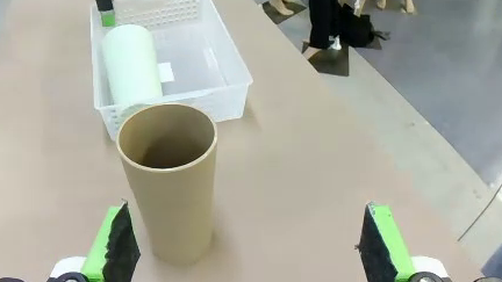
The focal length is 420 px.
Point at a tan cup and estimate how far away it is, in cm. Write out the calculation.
Location: (167, 193)
Endpoints: (129, 184), (213, 184)
Apparent span = 213 − 129 = 84 px
Actual span ≈ 7.3 cm
Depth = focal length × actual span ÷ apparent span = 420 × 7.3 ÷ 84 = 36.5 cm
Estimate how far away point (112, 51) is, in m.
0.588
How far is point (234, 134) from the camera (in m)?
0.590
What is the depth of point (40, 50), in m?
0.766
